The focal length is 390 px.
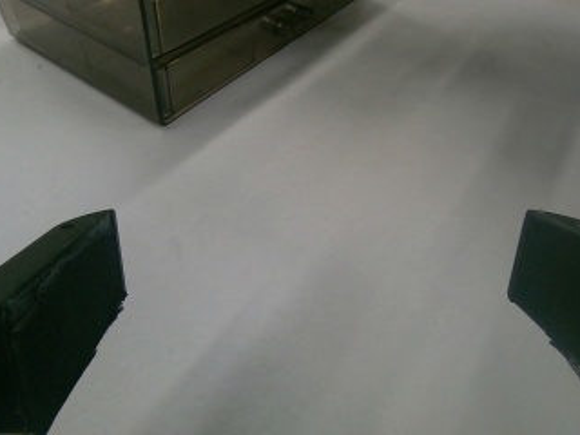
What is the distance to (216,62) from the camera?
0.22m

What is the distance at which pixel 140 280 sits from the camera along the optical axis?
0.15 meters

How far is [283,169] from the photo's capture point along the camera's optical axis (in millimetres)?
201

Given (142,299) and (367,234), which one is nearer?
(142,299)

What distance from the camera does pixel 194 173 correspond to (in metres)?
0.19

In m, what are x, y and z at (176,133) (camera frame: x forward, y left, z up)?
(0.209, 0.061, 0.045)

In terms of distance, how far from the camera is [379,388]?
0.14 meters

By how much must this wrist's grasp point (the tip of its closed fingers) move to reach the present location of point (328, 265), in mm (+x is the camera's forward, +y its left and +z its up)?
(57, -11, -18)

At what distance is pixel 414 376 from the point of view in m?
0.14

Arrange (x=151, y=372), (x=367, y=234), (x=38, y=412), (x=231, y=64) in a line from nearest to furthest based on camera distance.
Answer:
(x=38, y=412), (x=151, y=372), (x=367, y=234), (x=231, y=64)

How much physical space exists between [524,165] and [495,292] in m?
0.09

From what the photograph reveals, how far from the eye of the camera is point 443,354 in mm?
150

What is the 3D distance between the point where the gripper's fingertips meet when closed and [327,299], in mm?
57

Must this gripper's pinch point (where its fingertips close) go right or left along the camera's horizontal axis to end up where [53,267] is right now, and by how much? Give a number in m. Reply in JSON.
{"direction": "left", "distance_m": 0.045}

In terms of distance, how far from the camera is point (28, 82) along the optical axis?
8.72 inches

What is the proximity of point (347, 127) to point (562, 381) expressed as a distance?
153 millimetres

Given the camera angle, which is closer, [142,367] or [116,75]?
[142,367]

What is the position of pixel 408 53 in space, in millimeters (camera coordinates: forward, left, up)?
(286, -85, 118)

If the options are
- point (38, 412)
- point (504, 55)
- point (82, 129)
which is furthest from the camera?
point (504, 55)

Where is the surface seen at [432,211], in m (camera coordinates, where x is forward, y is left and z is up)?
(0.194, -0.069, 0.003)

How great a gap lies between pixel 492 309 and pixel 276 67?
0.19m

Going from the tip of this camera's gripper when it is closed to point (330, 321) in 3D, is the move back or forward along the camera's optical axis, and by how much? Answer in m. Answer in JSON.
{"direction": "forward", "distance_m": 0.041}

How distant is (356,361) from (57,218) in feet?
0.45

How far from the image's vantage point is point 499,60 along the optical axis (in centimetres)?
29.3

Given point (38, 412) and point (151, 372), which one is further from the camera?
point (151, 372)

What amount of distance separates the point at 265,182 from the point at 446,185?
94mm

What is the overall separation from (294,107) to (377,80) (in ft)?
0.22
